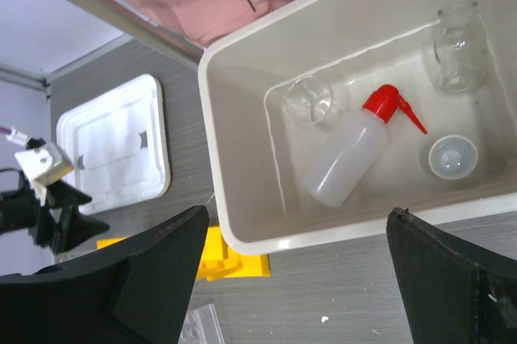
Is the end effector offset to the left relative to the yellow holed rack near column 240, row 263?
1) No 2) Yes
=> 1
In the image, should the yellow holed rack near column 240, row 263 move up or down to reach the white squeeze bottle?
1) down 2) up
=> 2
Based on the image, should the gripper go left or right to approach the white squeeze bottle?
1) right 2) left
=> 1
